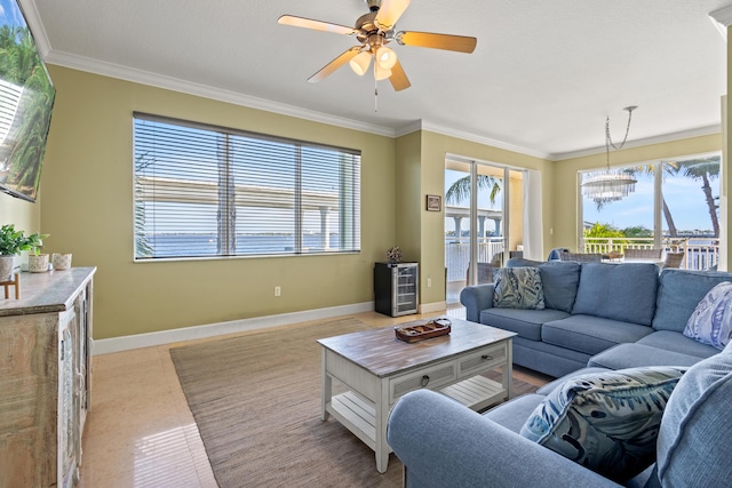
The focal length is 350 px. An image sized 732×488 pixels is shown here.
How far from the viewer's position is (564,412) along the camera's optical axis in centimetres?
82

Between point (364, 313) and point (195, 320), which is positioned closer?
point (195, 320)

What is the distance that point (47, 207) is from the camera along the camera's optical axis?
9.93 ft

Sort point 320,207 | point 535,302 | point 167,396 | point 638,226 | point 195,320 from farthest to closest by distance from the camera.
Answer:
point 638,226 > point 320,207 > point 195,320 > point 535,302 > point 167,396

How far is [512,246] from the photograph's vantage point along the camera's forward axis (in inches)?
255

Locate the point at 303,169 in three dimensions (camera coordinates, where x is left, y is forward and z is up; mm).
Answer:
(803, 4488, 958)

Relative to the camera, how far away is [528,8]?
2410 mm

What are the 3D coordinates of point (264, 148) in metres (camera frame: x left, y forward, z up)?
(1.21, 4.18, 1.15)

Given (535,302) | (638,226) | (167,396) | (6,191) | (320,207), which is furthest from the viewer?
(638,226)

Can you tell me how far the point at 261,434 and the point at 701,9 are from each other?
13.1 ft

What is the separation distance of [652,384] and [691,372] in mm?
137

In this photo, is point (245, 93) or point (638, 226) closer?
point (245, 93)

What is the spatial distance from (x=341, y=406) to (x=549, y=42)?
3171 mm

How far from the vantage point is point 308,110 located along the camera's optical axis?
4.41 metres

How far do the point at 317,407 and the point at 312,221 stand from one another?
108 inches

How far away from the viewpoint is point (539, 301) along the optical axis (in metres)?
3.09

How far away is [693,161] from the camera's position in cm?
553

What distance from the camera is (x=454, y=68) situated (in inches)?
129

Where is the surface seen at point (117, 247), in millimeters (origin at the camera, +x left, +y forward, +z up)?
(2382, 3334, -33)

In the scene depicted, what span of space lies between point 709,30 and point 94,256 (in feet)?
17.8

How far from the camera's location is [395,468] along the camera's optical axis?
169 cm

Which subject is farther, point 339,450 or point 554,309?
point 554,309

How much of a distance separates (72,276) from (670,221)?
7739 mm
